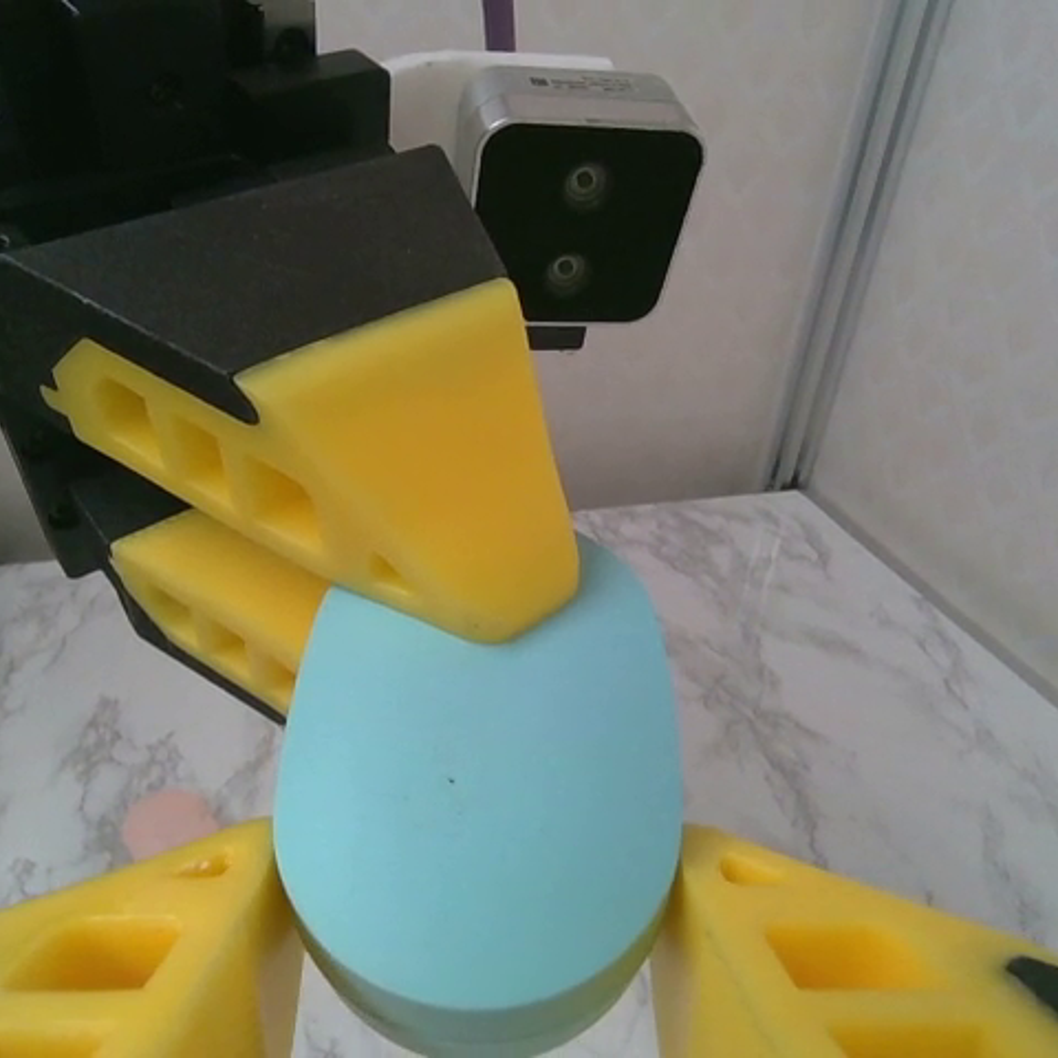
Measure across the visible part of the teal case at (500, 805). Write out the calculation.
Real size ≈ 4.0 cm
Edge pixels: (274, 843), (681, 776)
Size in pixels = sqrt((681 - 274)^2 + (843 - 776)^2) = 412 px
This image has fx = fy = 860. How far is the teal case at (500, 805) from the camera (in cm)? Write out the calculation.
Depth = focal length * real size / size in pixels = 860 * 4.0 / 412 = 8.3 cm
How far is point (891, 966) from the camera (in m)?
0.068
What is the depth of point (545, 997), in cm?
7.4
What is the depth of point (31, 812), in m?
0.447
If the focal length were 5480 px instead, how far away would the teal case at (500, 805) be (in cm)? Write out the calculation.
Depth = focal length * real size / size in pixels = 5480 * 4.0 / 412 = 53.2 cm
